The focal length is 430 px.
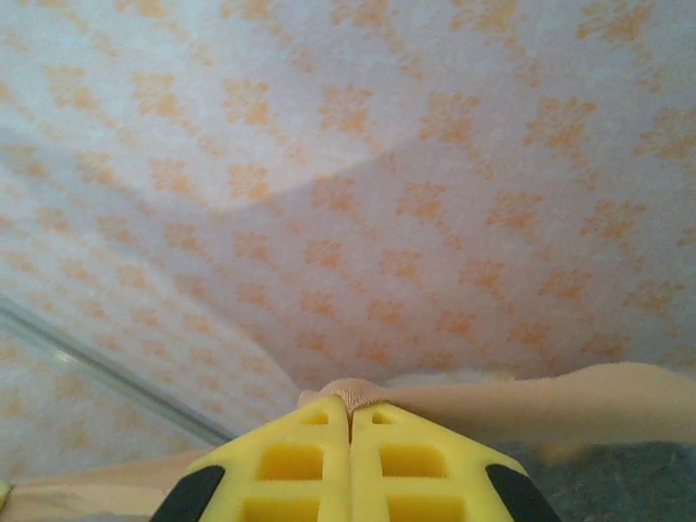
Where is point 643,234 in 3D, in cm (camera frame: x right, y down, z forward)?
(28.9, -2.3, 41.8)

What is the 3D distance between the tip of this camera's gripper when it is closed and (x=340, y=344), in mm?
552

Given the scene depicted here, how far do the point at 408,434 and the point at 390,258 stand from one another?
0.431 metres

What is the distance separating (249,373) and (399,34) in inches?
23.66

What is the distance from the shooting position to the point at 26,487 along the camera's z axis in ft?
1.226

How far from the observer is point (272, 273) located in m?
0.557

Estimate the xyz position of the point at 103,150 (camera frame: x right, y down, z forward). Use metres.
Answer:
(-0.277, -0.119, 0.470)

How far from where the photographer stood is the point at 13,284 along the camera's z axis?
0.686m

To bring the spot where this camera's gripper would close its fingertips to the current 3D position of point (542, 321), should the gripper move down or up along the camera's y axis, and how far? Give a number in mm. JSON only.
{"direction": "down", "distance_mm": 44}

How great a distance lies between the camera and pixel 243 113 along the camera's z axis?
0.409 m

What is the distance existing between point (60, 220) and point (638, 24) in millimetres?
659

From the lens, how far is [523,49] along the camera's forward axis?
328 millimetres

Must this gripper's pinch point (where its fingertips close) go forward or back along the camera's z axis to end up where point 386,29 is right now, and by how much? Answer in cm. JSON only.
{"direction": "forward", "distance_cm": 24.3}

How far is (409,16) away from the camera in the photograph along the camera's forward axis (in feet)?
1.075

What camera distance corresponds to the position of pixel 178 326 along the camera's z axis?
685 millimetres

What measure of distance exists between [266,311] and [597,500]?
0.489 metres

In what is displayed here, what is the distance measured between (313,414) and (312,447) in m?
0.010

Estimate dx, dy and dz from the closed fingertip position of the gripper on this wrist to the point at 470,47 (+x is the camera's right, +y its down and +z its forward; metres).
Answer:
(0.093, -0.202, 0.241)

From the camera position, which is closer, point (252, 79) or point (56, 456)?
point (252, 79)

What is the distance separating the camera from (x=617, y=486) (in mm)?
513

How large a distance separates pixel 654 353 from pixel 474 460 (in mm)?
593

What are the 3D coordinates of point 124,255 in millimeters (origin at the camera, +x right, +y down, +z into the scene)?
(-317, -3, 587)

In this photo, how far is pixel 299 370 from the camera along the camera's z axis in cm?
70.7

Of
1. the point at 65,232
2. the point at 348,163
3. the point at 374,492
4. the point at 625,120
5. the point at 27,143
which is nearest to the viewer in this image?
the point at 374,492

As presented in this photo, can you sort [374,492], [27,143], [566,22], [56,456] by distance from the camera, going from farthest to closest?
1. [56,456]
2. [27,143]
3. [566,22]
4. [374,492]

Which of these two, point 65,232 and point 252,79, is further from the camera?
point 65,232
